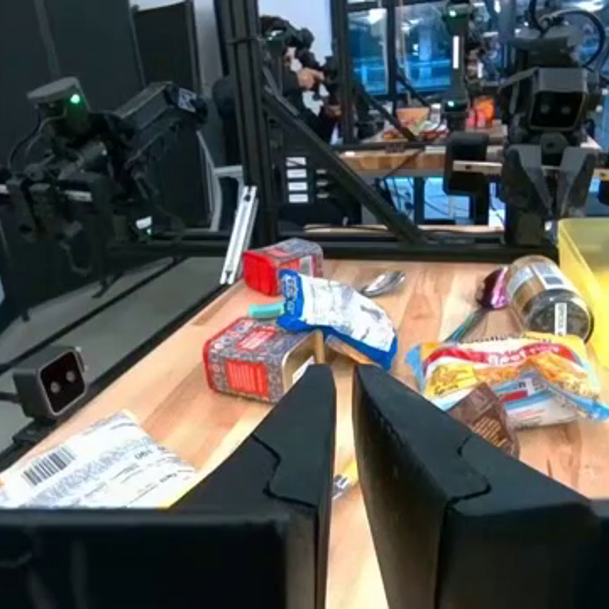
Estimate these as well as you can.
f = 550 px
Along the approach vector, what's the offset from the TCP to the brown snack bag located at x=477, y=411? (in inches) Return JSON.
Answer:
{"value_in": 7.0}
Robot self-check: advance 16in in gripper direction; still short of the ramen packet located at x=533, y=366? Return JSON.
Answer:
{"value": false}
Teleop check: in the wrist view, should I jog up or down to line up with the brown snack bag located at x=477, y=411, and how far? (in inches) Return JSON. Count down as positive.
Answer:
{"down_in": 4.6}
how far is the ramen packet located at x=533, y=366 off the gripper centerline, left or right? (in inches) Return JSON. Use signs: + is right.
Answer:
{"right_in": 5.6}
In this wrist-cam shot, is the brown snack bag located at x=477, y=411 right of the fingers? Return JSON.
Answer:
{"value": true}
